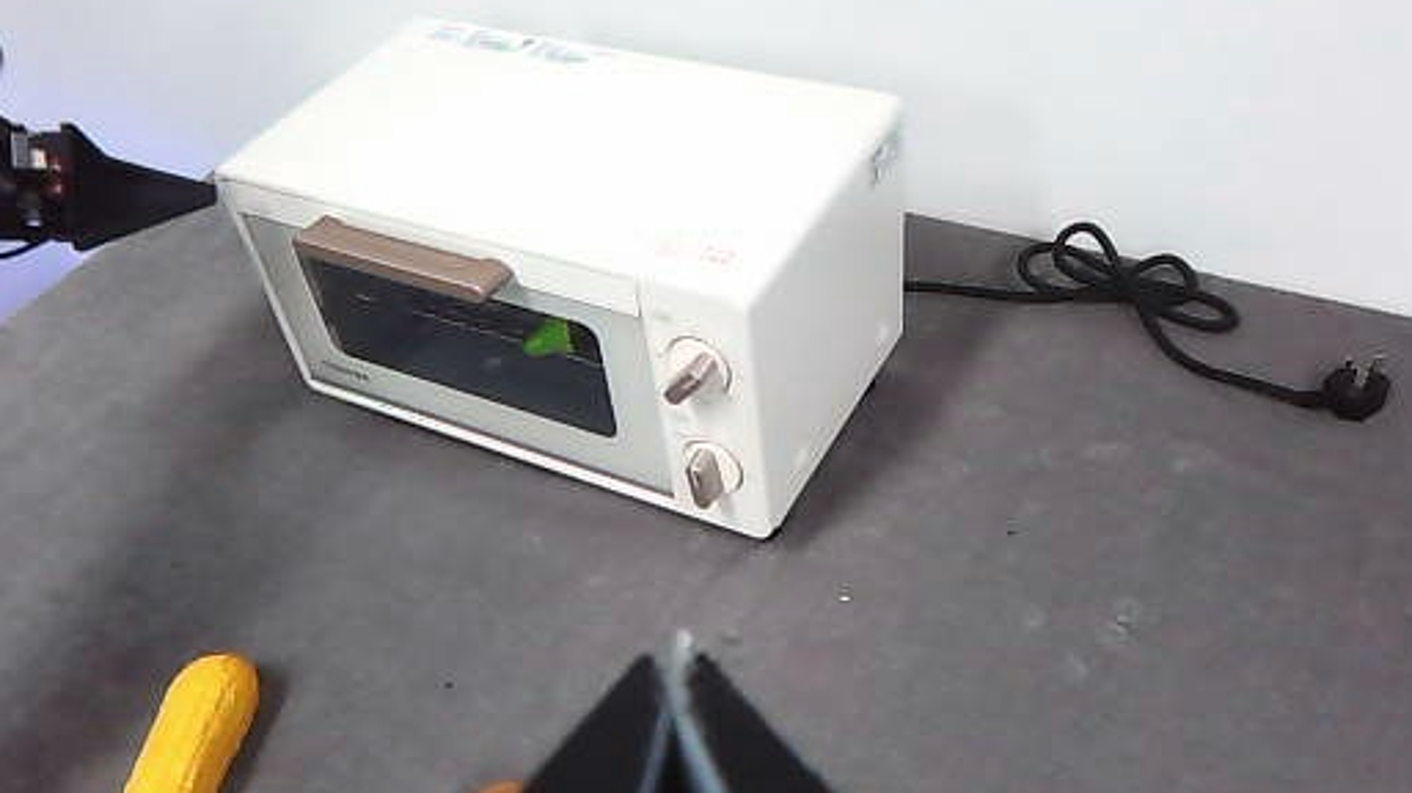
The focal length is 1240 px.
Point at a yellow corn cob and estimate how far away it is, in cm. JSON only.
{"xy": [199, 725], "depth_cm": 65.4}
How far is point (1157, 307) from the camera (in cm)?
85.4
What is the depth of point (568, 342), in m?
0.69
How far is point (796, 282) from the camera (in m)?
0.65
